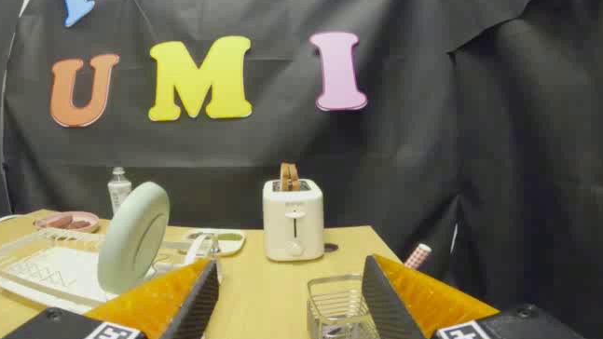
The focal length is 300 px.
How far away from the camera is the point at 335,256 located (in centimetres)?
63.1

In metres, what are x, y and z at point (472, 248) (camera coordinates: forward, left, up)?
(0.841, -0.558, -0.308)

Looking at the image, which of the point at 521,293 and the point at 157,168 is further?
the point at 157,168

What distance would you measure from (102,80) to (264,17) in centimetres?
64.0

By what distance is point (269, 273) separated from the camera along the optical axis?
0.548 metres

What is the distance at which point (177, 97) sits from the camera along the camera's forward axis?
0.898 metres

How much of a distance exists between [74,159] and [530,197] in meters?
1.404

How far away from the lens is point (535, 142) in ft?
1.796

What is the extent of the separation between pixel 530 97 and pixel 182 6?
114.4 centimetres

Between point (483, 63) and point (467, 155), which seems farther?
point (467, 155)

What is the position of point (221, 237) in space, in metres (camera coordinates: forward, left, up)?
(0.717, 0.198, -0.199)

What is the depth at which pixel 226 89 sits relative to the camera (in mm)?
919

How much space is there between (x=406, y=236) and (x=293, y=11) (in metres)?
1.003

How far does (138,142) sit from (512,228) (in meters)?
1.162

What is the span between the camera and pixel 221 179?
93.0cm

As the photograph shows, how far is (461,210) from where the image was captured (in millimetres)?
933

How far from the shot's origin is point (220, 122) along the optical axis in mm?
923

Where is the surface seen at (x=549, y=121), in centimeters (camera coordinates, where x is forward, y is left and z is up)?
(48.9, -55.7, 10.6)

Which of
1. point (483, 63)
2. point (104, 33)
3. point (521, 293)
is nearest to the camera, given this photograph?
point (521, 293)

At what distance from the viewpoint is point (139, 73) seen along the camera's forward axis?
87.1 cm

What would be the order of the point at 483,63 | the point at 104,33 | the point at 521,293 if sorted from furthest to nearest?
the point at 104,33 → the point at 483,63 → the point at 521,293

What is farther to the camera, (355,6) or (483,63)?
(355,6)

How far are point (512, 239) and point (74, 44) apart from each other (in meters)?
1.643
